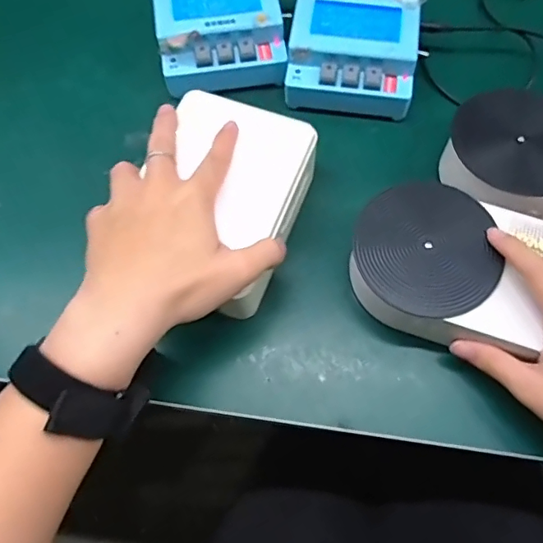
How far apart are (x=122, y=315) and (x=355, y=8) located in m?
0.319

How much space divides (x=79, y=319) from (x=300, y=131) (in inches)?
7.71

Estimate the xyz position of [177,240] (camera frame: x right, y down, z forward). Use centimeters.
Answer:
(-5.2, -1.7, 28.8)

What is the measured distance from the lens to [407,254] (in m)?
0.331

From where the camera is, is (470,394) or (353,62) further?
(353,62)

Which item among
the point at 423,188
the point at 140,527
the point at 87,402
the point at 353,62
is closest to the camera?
the point at 87,402

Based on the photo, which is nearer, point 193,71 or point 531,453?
point 531,453

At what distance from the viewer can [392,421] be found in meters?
0.336

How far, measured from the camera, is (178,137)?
346 millimetres

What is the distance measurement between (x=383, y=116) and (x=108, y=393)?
0.306 m

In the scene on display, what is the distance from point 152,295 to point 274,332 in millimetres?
115

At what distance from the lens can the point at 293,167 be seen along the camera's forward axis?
35.1 centimetres

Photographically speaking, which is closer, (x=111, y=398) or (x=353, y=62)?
(x=111, y=398)

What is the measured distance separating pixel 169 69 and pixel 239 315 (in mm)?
211

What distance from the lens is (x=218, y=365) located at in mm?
352

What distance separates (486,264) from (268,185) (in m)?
0.153

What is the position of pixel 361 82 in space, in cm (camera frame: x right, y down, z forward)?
(7.1, -15.0, 40.0)

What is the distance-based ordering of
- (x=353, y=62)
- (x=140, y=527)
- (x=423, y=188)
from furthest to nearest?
1. (x=140, y=527)
2. (x=353, y=62)
3. (x=423, y=188)

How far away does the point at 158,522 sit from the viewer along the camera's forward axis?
36.32 inches

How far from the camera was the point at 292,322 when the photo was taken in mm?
363

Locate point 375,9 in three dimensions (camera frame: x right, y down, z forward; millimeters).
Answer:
(86, -216, 416)

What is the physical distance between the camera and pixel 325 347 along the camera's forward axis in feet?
1.159

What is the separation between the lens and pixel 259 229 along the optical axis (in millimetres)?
327
